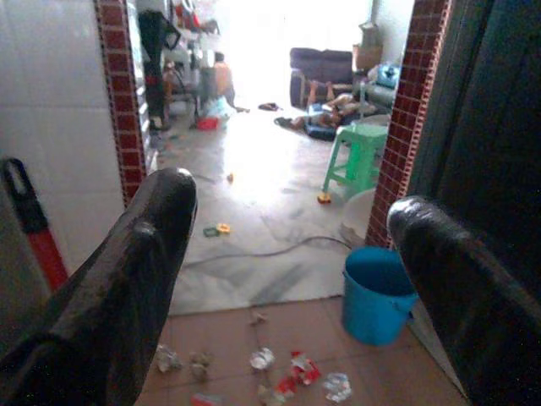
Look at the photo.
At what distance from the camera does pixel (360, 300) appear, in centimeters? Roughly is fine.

107

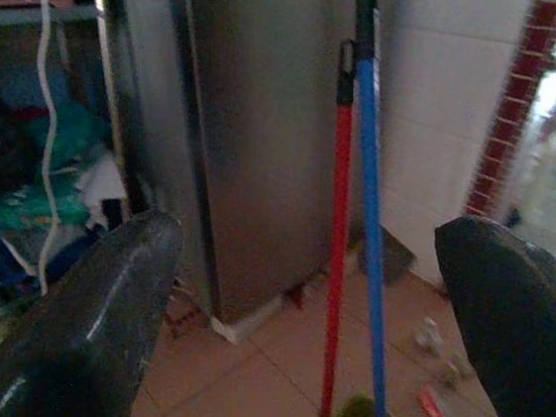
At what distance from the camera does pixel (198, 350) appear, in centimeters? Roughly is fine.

104

